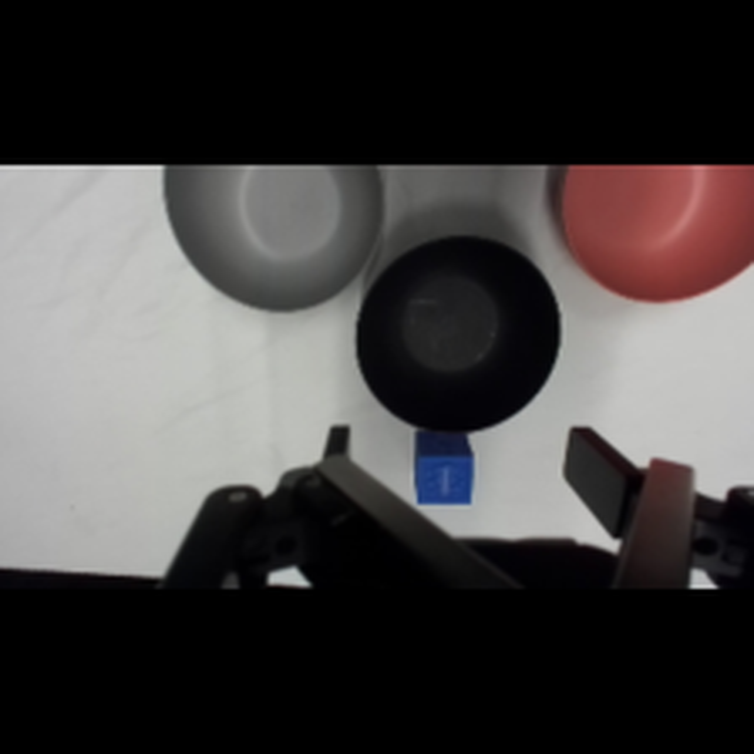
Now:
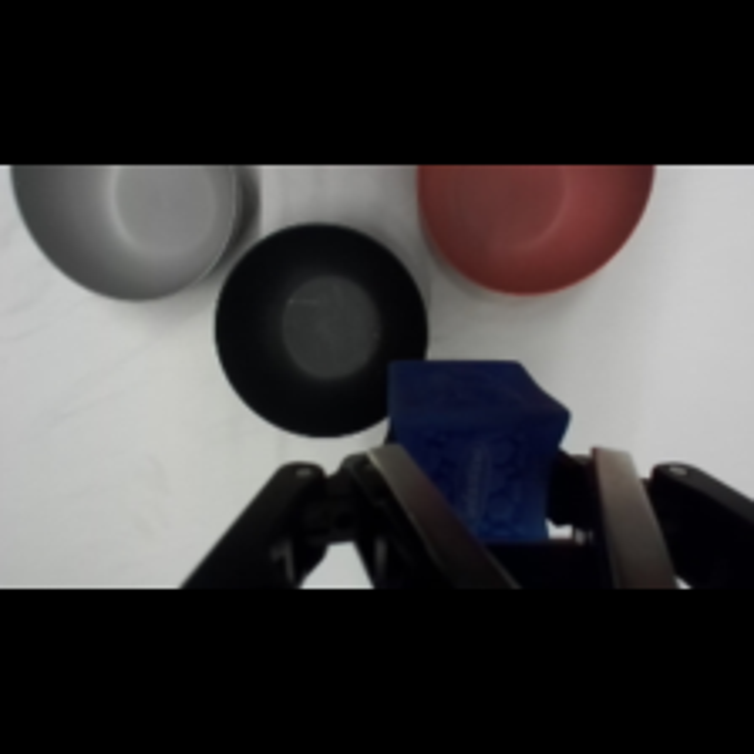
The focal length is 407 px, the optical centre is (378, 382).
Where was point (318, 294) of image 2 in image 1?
[439, 295]
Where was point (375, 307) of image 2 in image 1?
[494, 307]
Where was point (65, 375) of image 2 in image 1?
[193, 372]
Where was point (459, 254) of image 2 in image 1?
[586, 257]
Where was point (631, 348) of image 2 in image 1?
[738, 344]
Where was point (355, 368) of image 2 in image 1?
[470, 364]
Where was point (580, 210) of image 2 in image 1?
[709, 211]
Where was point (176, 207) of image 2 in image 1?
[304, 211]
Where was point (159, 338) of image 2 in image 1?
[283, 337]
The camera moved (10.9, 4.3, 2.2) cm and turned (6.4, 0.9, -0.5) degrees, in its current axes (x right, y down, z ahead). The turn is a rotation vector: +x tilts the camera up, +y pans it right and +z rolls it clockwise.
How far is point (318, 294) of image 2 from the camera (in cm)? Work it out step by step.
In image 1: (439, 295)
Lens distortion: small
Corrected for the turn = (439, 295) rotated by (-6.4, -0.9, 0.5) degrees = (432, 342)
Disparity in x = 432 - 318 = 114 px
Pixels from centre = 432 - 378 = 54 px
Depth = (focal length * move right - pixels from centre * move ahead) / disparity = (407 * 10.9 - 54 * 2.2) / 114 = (4436.3 - 118.8) / 114 = 4317.5 / 114 = 37.9 cm
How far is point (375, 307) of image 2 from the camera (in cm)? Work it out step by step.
In image 1: (494, 307)
Lens distortion: small
Corrected for the turn = (494, 307) rotated by (-6.4, -0.9, 0.5) degrees = (486, 354)
Disparity in x = 486 - 375 = 111 px
Pixels from centre = 486 - 378 = 108 px
Depth = (focal length * move right - pixels from centre * move ahead) / disparity = (407 * 10.9 - 108 * 2.2) / 111 = (4436.3 - 237.6) / 111 = 4198.7 / 111 = 37.8 cm
